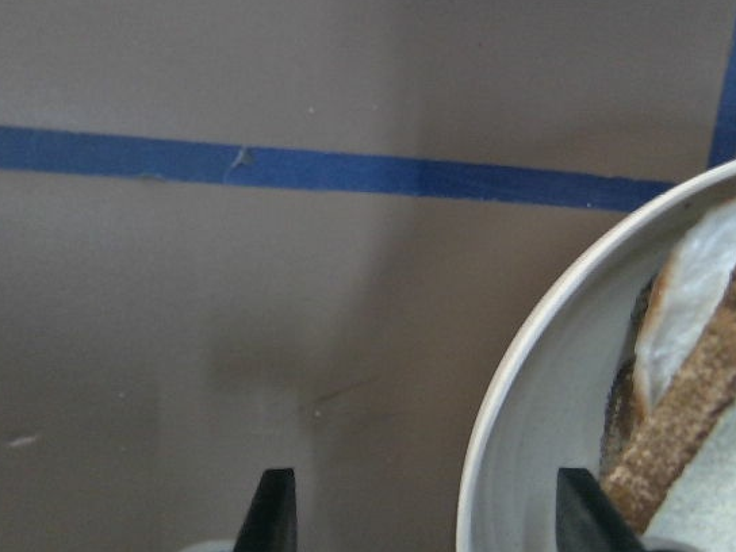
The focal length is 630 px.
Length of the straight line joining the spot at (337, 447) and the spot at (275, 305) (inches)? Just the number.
1.8
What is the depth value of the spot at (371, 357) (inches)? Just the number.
6.9
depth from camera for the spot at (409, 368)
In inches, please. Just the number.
7.0
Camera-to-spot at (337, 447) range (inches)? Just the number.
7.1
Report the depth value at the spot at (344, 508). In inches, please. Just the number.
7.3
